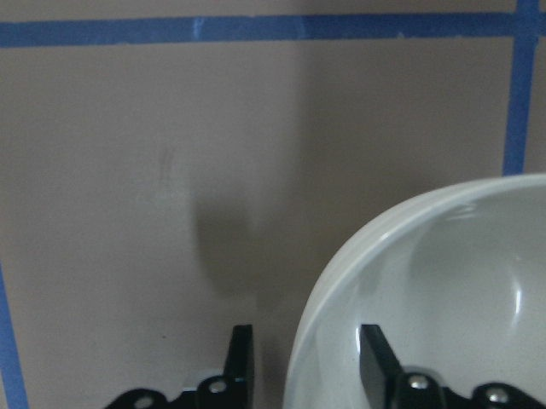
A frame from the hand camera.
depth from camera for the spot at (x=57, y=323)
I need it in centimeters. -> It's roughly 18.5 centimeters from the lens.
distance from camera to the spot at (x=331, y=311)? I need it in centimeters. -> Somewhere near 17.6 centimeters.
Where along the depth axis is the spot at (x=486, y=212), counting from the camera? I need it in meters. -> 0.174 meters from the camera.
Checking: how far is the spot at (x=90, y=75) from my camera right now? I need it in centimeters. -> Its depth is about 16.2 centimeters.
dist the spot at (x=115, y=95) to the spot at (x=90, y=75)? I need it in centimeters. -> Best guess: 1.2 centimeters.
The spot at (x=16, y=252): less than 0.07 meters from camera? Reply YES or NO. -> NO
